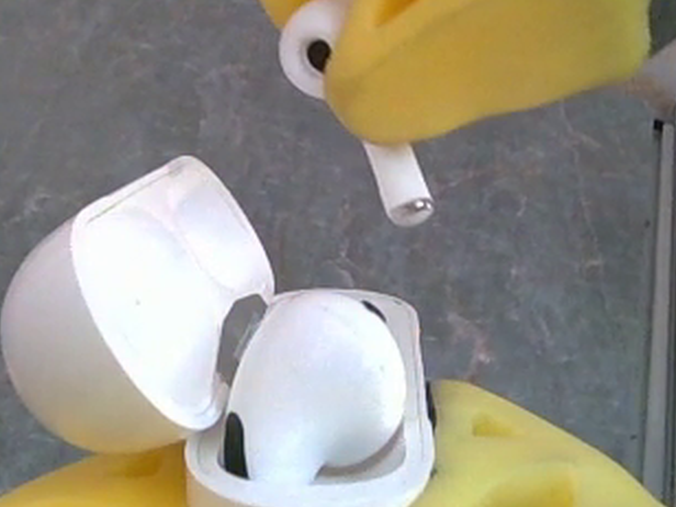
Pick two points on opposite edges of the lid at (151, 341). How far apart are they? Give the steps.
Actual span: about 2.0 cm
Edge pixels: (83, 210), (196, 428)
Span in the image = sqrt((196 - 83)^2 + (428 - 210)^2) = 246 px
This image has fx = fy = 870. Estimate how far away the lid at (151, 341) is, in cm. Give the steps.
Distance from the camera = focal length * actual span / span in the image = 870 * 2.0 / 246 = 7.1 cm
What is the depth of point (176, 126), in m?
0.562
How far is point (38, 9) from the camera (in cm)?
65.7
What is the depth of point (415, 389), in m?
0.079
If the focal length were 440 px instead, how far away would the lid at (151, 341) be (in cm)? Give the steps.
Distance from the camera = focal length * actual span / span in the image = 440 * 2.0 / 246 = 3.6 cm
